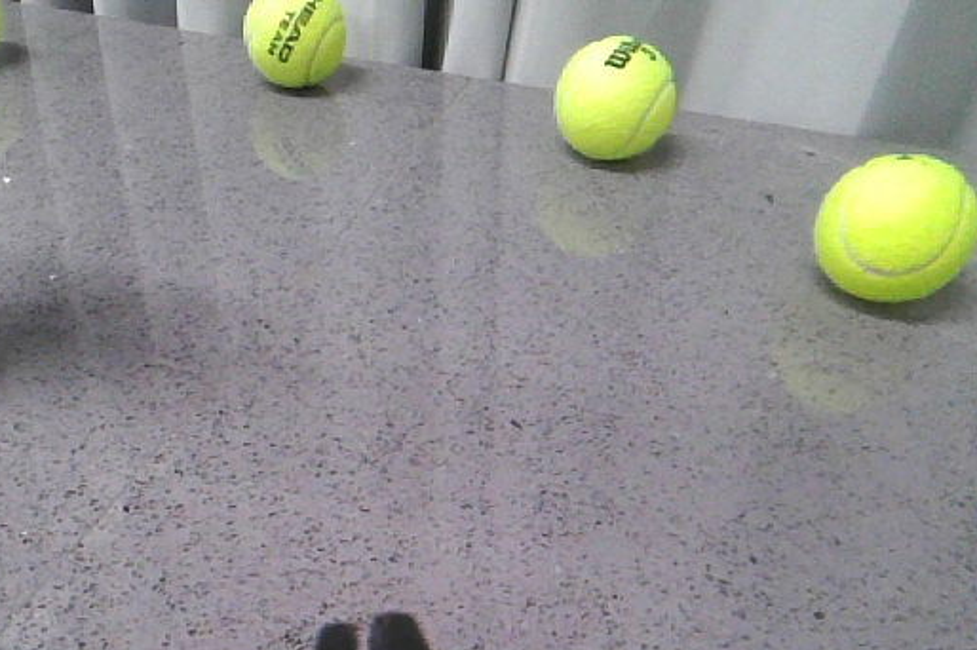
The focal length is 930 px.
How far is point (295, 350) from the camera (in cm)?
40.1
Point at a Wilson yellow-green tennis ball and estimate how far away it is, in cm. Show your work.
Location: (898, 223)
Endpoints: (897, 154), (897, 301)
Apparent span = 301 - 154 = 147 px
True span ≈ 6.4 cm
Distance from the camera = focal length * true span / apparent span = 930 * 6.4 / 147 = 40.5 cm
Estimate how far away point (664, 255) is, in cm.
47.1
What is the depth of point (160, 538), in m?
0.316
